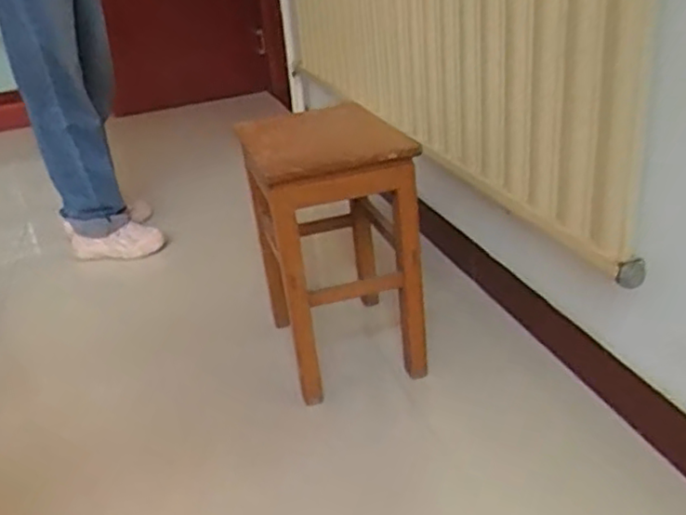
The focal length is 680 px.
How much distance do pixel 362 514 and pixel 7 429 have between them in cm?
98.3

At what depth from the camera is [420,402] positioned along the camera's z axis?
1.384 m

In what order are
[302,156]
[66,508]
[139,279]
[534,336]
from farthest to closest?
[139,279]
[66,508]
[534,336]
[302,156]

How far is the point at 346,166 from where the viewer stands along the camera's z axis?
1.023 meters

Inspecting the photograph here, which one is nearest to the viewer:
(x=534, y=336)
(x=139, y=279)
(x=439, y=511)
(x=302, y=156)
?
(x=302, y=156)

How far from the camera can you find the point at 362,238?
1.307 metres

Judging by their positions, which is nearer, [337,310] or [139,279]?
[337,310]

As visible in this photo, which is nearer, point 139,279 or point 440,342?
point 440,342

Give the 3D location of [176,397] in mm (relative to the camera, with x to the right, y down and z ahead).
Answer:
(-430, 360, 1763)

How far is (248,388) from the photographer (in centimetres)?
164.1

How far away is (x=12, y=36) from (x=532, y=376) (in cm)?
124.7

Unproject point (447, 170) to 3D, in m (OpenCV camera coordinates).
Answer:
(0.203, -0.169, 1.328)

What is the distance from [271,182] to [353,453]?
0.720 m

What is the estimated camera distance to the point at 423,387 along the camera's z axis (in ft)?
4.526

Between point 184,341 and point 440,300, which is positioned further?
point 184,341

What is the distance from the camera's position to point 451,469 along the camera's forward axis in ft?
4.552

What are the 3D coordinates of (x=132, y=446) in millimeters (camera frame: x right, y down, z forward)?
(-539, 484, 1752)

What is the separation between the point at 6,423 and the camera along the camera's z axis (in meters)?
1.805

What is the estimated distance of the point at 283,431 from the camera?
1.583 m

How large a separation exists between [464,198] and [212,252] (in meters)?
0.859

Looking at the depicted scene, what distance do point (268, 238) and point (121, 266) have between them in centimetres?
101.7

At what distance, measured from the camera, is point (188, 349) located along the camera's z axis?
179.5cm

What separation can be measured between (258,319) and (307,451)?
33.4cm
